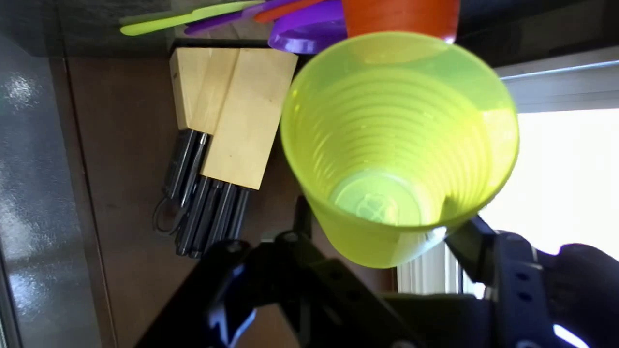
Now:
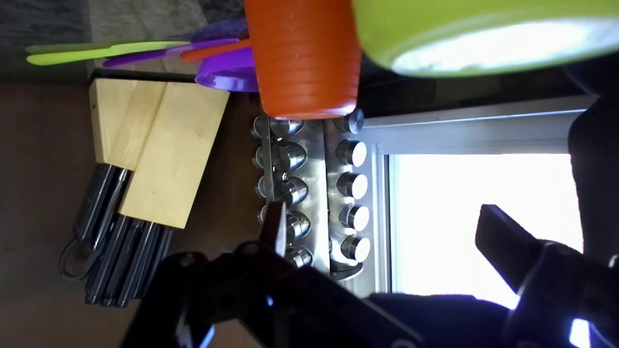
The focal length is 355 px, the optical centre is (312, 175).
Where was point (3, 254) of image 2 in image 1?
[108, 211]
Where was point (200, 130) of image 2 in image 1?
[270, 95]
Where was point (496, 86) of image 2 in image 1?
[597, 29]
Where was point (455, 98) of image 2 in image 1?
[545, 47]
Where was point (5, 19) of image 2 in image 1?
out of view
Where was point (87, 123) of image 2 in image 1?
[169, 92]
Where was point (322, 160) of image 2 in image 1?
hidden
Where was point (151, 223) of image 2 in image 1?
[229, 184]
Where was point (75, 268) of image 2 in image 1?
[166, 224]
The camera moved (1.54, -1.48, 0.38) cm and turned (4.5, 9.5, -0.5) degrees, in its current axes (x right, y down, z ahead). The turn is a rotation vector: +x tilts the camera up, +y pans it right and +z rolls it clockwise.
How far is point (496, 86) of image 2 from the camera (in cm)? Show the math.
Match in image 1: (597, 29)
Lens distortion: small
Corrected for the turn = (597, 29) rotated by (-4.5, -9.5, 0.5) degrees = (506, 76)
Parallax in x = 506 - 496 = 10 px
Pixels from centre = 506 - 312 = 194 px
Depth = (focal length * move right - pixels from centre * move ahead) / parallax = (355 * 1.54 - 194 * 0.38) / 10 = (546.7 - 73.72) / 10 = 472.98 / 10 = 47.3 cm
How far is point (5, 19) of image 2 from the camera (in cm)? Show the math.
Match in image 1: out of view, so can't triangulate
Depth by eye: about 26.6 cm
